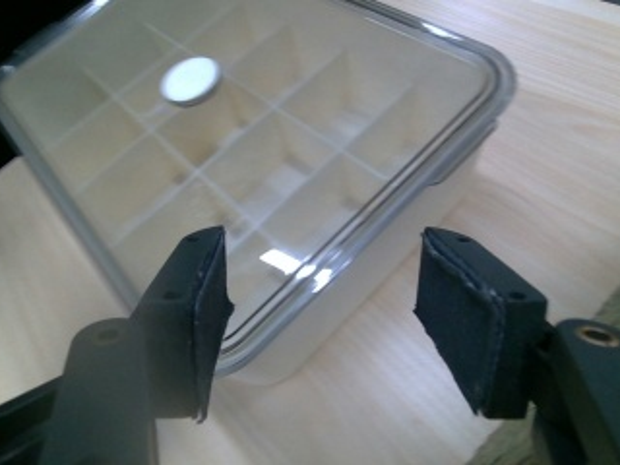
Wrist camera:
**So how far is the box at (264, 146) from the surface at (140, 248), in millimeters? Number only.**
101

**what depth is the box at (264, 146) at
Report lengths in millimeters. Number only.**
274

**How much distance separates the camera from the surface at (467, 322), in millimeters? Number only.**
81

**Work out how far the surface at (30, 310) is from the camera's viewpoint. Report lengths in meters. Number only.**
0.285

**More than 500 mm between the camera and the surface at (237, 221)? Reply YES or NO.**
NO

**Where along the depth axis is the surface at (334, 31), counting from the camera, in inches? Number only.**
10.7

